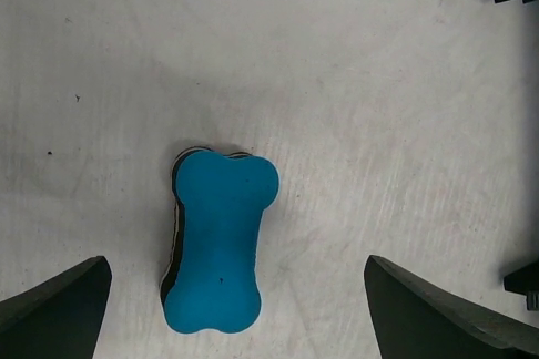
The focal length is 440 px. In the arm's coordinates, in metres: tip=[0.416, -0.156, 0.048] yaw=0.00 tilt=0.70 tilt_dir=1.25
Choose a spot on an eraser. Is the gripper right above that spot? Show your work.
Eraser: at (217, 244)
Spot straight below the gripper: (225, 252)
Gap right in the picture ≈ -0.003 m
Gap up in the picture ≈ 0.003 m
Picture right, in the arm's axes = (cos(yaw), sin(yaw)) = (cos(0.00), sin(0.00)) = (1.000, 0.000)
Picture up, in the arm's axes = (-sin(yaw), cos(yaw)) = (0.000, 1.000)
Move = gap right × picture right + gap up × picture up = -0.003 × (1.000, 0.000) + 0.003 × (0.000, 1.000) = (-0.003, 0.003) m
Target = tip + move = (0.416, -0.156) + (-0.003, 0.003) = (0.413, -0.153) m
Distance to move = √((-0.003)² + 0.003²) = 0.004 m
Lined up (within 0.02 m)? 0.004 < 0.02, so yes
